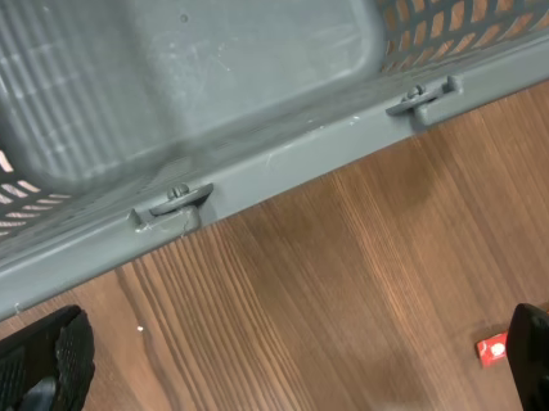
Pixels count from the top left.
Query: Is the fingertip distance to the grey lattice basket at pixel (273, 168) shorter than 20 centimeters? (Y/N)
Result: Y
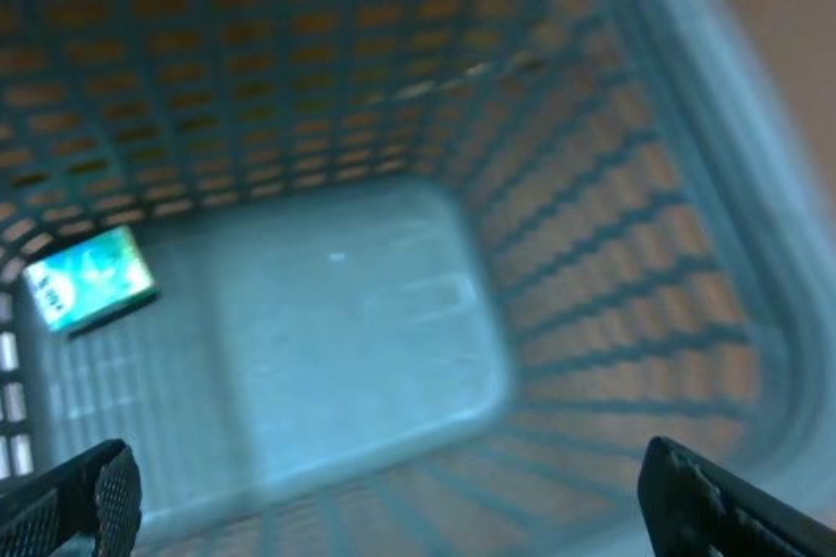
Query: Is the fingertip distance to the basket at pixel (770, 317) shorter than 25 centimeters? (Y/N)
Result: Y
